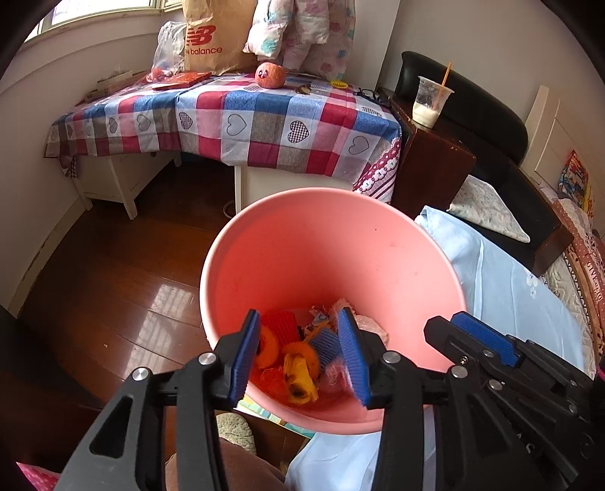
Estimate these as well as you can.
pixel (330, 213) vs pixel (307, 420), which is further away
Pixel (330, 213).
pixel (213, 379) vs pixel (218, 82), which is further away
Pixel (218, 82).
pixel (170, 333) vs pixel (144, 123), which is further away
Pixel (170, 333).
